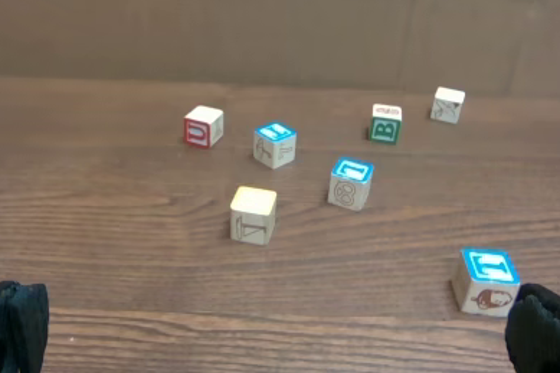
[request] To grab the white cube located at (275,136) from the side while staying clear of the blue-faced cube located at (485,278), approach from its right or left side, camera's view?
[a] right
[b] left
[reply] b
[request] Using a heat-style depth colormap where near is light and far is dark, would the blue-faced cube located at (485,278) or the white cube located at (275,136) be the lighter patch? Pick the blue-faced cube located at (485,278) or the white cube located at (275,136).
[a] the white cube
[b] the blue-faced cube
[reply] b
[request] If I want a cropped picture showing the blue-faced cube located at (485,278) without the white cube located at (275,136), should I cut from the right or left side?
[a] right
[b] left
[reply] b
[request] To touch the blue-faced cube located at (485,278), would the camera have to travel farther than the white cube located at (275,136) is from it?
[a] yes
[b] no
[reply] b
